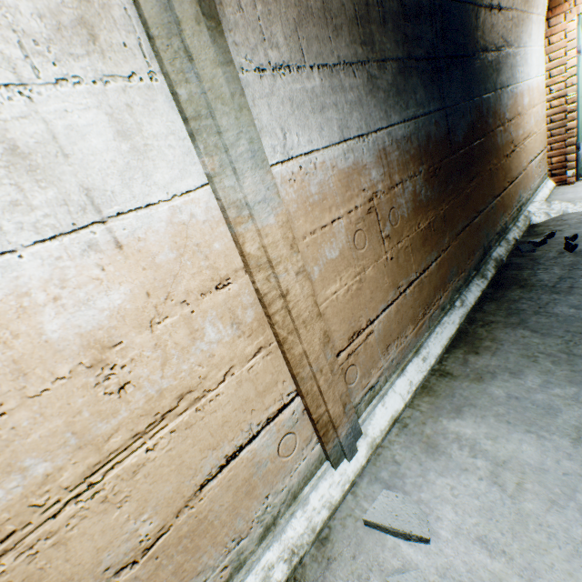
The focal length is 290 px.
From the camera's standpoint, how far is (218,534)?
3.70 ft

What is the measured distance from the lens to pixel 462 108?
2369 mm

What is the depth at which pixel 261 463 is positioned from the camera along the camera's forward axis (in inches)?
48.9

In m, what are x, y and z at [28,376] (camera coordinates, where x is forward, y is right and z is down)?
(0.74, -0.67, 0.22)

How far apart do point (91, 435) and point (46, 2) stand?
1.14m

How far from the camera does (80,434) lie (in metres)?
0.82

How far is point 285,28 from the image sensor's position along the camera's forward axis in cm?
119

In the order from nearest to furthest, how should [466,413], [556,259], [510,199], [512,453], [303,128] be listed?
1. [303,128]
2. [512,453]
3. [466,413]
4. [556,259]
5. [510,199]

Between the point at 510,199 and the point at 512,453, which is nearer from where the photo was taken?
the point at 512,453

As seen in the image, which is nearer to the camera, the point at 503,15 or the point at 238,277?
the point at 238,277

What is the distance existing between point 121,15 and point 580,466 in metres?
2.38

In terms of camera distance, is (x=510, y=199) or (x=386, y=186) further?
(x=510, y=199)

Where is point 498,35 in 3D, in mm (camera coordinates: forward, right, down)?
(2811, 2007, -2464)

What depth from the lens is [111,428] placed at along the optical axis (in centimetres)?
87

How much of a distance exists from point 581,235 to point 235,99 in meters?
3.77

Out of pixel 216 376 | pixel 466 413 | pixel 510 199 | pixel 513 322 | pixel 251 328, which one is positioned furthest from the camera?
pixel 510 199

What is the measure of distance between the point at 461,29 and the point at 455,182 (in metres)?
1.16

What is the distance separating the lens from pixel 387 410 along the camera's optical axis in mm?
1774

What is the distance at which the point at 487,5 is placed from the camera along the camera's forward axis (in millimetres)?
2543

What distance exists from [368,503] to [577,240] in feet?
10.9

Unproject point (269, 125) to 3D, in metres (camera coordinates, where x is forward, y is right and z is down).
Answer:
(1.17, -0.09, -0.66)

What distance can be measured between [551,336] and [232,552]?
2.27 meters

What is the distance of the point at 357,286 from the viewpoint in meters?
1.61
